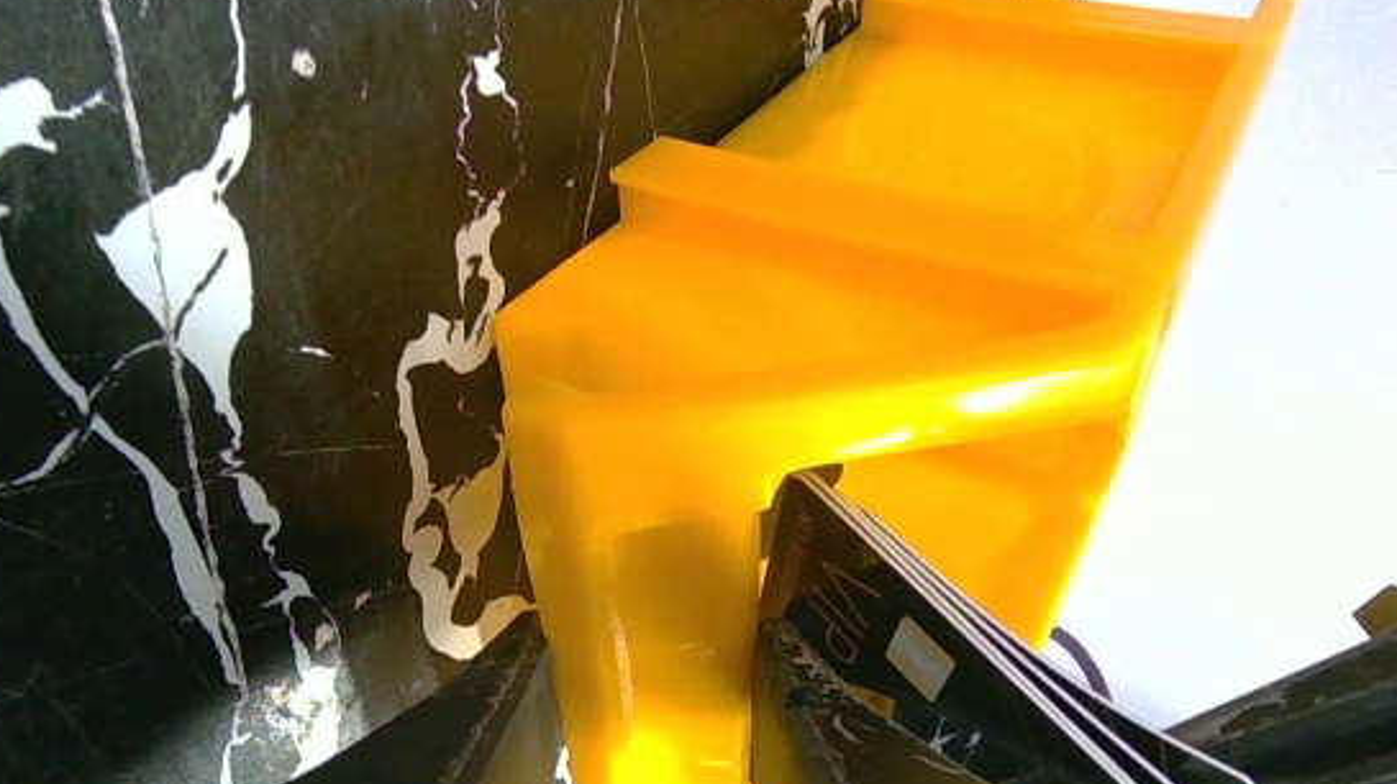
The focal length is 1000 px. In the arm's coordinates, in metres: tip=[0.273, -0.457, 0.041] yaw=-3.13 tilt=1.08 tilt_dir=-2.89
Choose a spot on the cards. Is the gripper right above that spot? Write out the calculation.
Cards: at (967, 672)
Going straight down, the gripper lands at: (500, 572)
Gap right in the picture ~ -0.006 m (measured parallel to the ground, though from here the point appears right of the landing spot)
Gap up in the picture ~ 0.020 m (measured parallel to the ground, though from here the point appears below the landing spot)
Picture right, in the arm's axes = (cos(yaw), sin(yaw)) = (cos(-3.13), sin(-3.13)) = (-1.000, -0.012)
Picture up, in the arm's axes = (-sin(yaw), cos(yaw)) = (0.012, -1.000)
Move = gap right * picture right + gap up * picture up = -0.006 * (-1.000, -0.012) + 0.020 * (0.012, -1.000) = (0.006, -0.020) m
New position = tip + move = (0.273, -0.457) + (0.006, -0.020) = (0.279, -0.477) m
Length of the move = sqrt(0.006**2 + (-0.020)**2) = 0.021 m
Lined up (within 0.02 m)? 0.021 >= 0.02, so no
